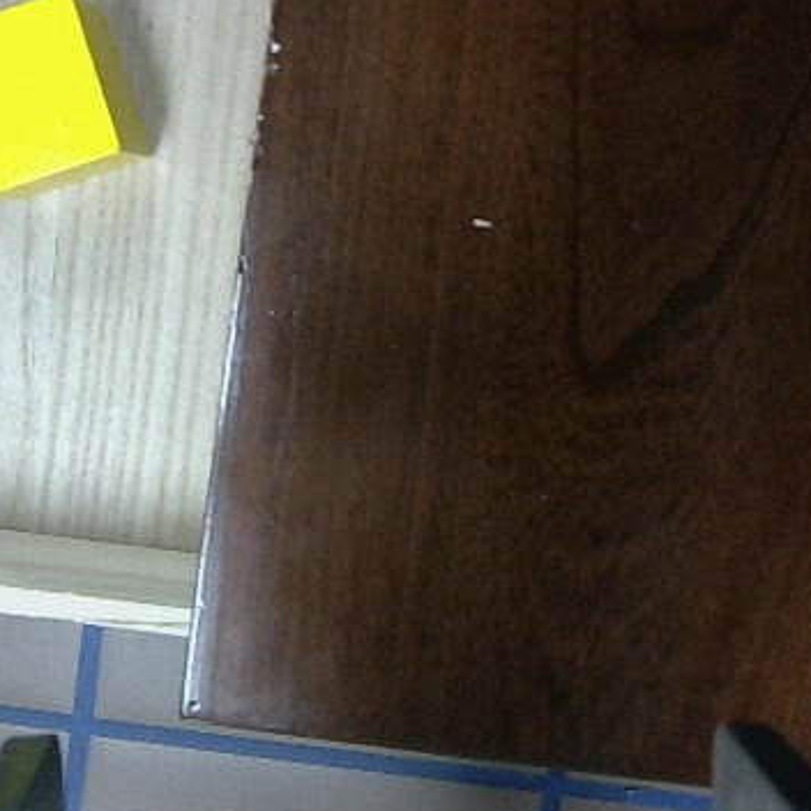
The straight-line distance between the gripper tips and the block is 234 mm.
